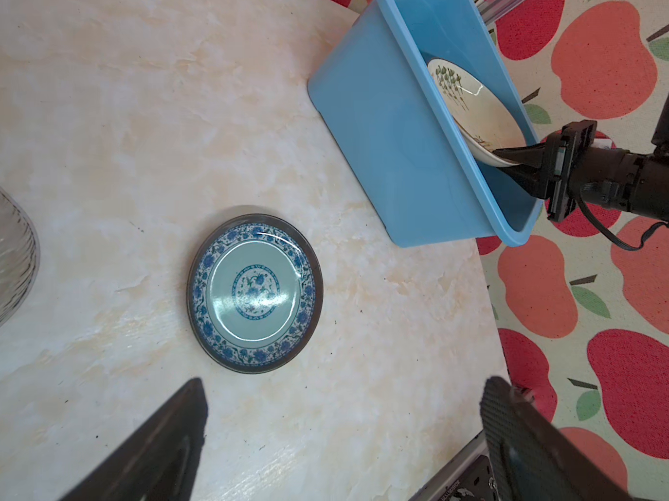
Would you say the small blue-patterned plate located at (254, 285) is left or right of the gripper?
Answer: Left.
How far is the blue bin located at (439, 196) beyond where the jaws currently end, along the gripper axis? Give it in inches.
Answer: 12.1 inches.
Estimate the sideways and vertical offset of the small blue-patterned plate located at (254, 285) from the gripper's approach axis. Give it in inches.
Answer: Left by 3.8 inches, down by 5.6 inches.
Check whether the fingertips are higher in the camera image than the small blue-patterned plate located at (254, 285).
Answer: No.
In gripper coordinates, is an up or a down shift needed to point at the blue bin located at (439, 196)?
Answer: Down.
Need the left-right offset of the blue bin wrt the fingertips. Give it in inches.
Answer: Right by 4.7 inches.
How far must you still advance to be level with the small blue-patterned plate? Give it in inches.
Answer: 8.6 inches.
